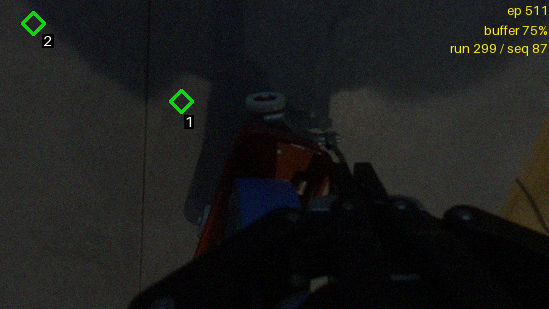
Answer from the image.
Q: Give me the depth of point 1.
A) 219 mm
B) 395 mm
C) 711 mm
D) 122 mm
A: A
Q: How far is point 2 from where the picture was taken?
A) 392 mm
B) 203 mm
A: B
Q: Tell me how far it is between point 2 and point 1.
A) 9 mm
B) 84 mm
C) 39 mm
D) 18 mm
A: B
